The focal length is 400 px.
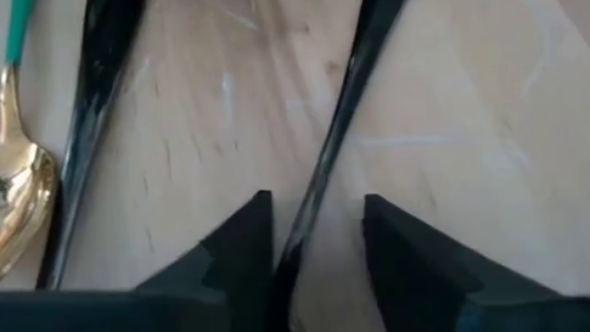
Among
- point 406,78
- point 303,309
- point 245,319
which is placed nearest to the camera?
point 245,319

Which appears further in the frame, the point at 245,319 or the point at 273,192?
the point at 273,192

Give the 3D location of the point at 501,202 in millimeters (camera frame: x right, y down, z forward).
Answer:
(56, 10, 109)

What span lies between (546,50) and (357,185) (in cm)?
7.7

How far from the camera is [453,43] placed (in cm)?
12.3

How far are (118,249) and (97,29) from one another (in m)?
0.067

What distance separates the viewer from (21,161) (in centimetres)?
9.6

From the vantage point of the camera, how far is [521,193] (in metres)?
0.110

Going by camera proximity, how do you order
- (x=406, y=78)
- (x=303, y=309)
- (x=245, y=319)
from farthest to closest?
(x=406, y=78) → (x=303, y=309) → (x=245, y=319)

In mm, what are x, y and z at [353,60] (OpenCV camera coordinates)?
(18, -32, 119)

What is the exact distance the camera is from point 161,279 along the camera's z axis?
0.204ft

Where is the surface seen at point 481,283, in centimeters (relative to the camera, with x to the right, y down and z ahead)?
(2.9, 1.8, 6.4)

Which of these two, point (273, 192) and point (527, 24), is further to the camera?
point (527, 24)

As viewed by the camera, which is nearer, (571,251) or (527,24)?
(571,251)

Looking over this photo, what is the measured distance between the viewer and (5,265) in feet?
0.301

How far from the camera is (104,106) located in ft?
0.361

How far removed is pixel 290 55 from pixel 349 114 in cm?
2.6

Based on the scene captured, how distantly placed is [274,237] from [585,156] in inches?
3.59

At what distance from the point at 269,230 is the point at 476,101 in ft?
0.244

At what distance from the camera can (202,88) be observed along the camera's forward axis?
11.5cm

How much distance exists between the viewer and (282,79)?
4.59 inches

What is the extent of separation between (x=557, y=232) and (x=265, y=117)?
8.4 centimetres

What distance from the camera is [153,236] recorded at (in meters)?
0.099
